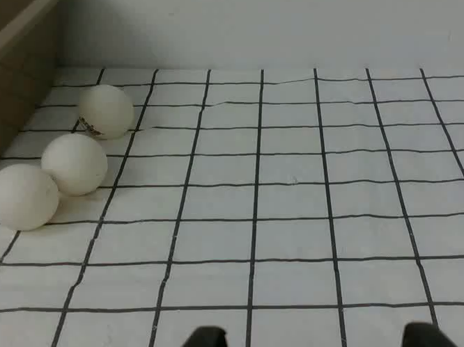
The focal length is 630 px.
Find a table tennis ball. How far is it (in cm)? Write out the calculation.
Position in the image: (104, 101)
Edge pixels: (106, 85), (106, 138)
Size in the image = 138 - 85 = 53 px
Real size ~ 4.0 cm
Distance = focal length * real size / size in the image = 630 * 4.0 / 53 = 47.5 cm
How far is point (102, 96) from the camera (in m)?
0.473
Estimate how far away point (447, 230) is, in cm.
39.9
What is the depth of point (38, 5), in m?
0.469
